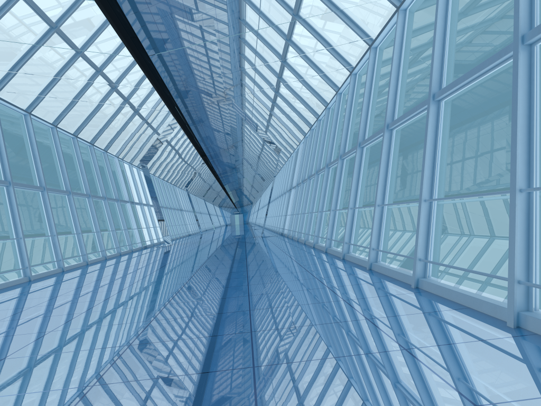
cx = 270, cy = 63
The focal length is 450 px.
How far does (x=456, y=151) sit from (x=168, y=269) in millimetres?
26778

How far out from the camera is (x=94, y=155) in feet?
62.3

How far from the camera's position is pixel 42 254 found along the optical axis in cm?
2746

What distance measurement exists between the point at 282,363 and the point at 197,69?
6150 millimetres

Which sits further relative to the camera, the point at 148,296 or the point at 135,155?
the point at 135,155

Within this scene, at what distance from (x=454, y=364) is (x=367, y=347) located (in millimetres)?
653

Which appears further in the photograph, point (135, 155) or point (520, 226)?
point (135, 155)

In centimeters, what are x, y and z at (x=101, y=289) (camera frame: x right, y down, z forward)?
(-285, 381, 754)

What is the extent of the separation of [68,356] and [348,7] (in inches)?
242

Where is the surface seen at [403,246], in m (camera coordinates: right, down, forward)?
(7.02, 9.64, 23.64)

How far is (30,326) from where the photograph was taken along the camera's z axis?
16.0 ft

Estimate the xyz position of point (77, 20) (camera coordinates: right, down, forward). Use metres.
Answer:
(-2.61, -0.59, 6.06)

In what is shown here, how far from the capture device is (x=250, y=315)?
4.43 meters

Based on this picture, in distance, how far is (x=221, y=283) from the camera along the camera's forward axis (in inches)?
275

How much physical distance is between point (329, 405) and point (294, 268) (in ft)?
20.1

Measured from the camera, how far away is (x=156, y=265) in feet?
37.6

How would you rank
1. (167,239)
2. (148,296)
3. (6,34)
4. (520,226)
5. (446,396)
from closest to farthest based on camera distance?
(446,396)
(520,226)
(148,296)
(6,34)
(167,239)

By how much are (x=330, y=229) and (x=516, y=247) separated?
803 cm

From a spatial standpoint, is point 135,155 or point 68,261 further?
point 68,261

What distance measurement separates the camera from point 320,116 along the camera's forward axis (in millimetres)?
17380

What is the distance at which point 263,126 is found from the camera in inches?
632

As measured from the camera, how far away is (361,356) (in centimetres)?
292

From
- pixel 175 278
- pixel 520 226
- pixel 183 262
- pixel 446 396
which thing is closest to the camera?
pixel 446 396
